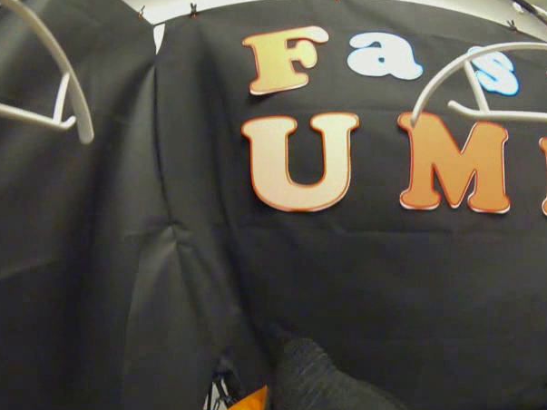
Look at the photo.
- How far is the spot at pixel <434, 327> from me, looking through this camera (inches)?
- approx. 28.3 inches
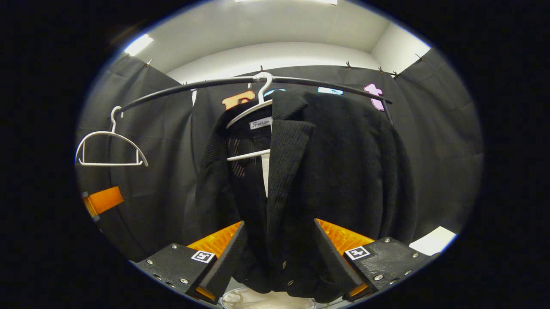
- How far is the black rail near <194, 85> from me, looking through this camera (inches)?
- approx. 8.6 inches
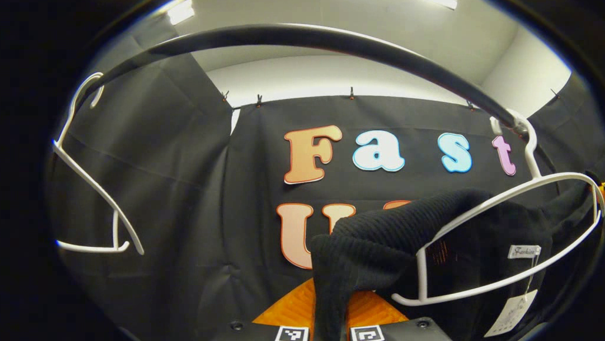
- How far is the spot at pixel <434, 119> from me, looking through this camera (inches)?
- approx. 33.1 inches
